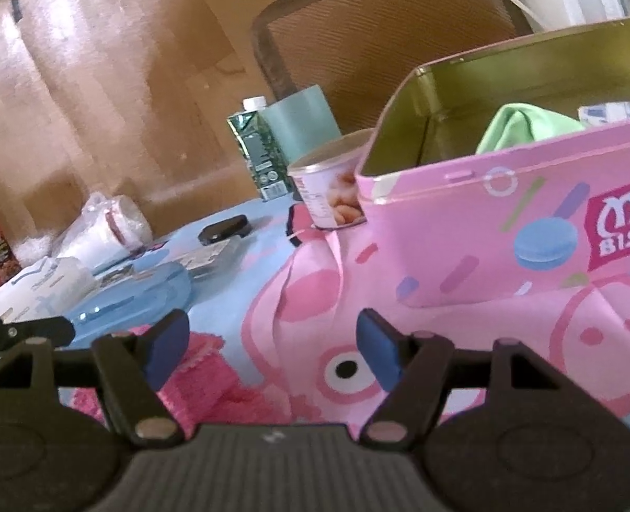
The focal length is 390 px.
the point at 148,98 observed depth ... 50 centimetres.
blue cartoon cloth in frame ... True.
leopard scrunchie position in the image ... Leopard scrunchie not found.
